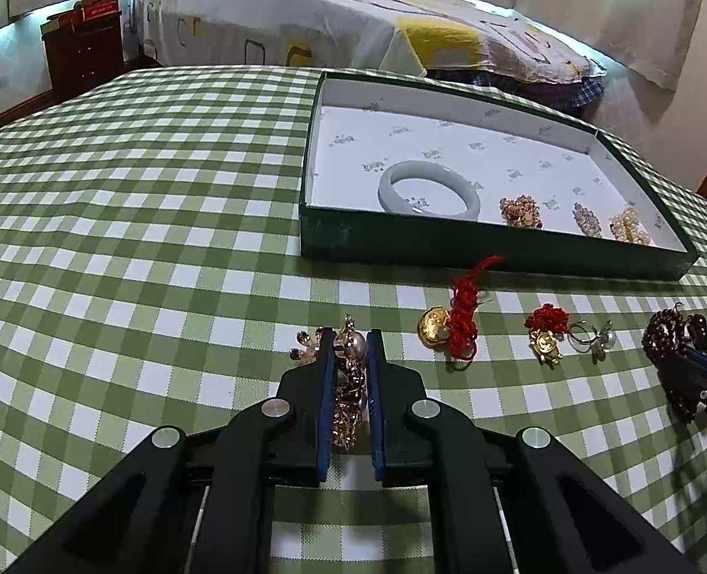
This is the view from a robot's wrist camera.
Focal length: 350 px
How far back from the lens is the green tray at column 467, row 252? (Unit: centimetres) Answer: 18.5
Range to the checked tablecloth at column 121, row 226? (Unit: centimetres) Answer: 18.3
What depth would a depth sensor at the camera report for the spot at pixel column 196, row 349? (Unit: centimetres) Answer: 14.6
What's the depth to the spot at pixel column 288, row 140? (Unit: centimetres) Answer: 26.4
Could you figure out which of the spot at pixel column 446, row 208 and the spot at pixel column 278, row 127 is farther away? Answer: spot at pixel column 278, row 127
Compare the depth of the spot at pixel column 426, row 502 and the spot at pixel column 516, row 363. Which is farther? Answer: spot at pixel column 516, row 363
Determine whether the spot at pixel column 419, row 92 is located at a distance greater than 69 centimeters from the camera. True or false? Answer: False.
